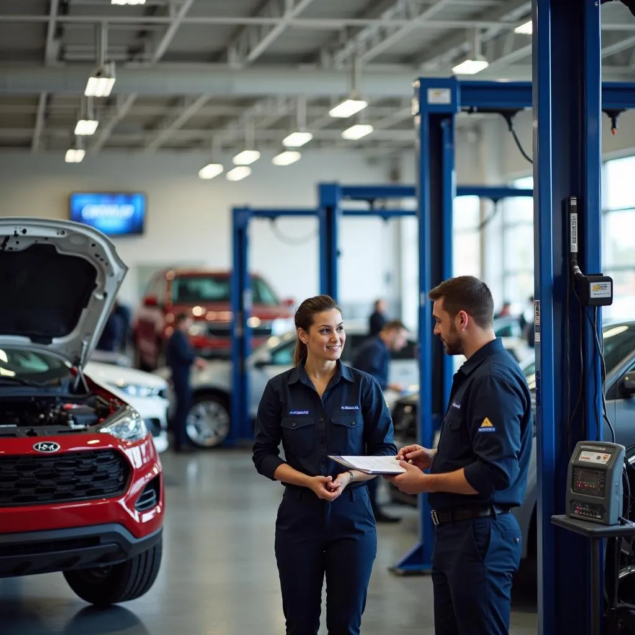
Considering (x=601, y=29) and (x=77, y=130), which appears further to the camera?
(x=77, y=130)

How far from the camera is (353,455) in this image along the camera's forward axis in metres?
3.72

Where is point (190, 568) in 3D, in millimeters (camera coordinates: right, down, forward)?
(-856, 1685, 6777)

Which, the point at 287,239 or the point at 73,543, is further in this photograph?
the point at 287,239

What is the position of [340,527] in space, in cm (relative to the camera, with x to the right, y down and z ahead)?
(8, 75, 362)

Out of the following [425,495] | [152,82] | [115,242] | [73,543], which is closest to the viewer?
[73,543]

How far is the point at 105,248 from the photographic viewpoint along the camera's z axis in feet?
18.2

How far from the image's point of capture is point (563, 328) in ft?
13.7

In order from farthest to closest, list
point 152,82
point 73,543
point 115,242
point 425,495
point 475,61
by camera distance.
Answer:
point 115,242
point 152,82
point 475,61
point 425,495
point 73,543

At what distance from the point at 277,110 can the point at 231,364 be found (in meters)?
8.07

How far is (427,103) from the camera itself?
639 centimetres

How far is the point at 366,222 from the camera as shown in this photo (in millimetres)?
26297

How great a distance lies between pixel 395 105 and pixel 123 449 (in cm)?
1546

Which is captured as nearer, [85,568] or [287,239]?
[85,568]

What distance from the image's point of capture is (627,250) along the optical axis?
1639 centimetres

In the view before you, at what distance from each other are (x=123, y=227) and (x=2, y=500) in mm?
19918

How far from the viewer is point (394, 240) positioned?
86.1 feet

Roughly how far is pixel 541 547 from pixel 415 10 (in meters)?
9.66

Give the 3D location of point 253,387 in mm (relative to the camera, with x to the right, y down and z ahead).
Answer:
(-812, 883, 12766)

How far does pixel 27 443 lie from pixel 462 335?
254 centimetres

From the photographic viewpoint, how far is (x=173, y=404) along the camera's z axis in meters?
12.5

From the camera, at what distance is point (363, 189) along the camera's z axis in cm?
1046

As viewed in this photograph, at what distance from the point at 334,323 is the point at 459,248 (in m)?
19.9
